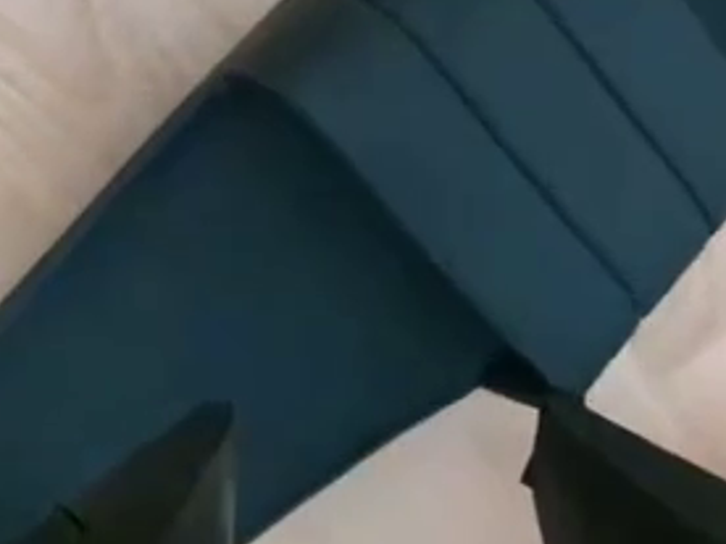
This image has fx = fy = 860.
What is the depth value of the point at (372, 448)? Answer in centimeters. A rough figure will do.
About 22 centimeters.
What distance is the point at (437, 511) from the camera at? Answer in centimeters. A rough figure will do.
About 23 centimeters.
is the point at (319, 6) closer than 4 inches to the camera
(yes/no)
No.
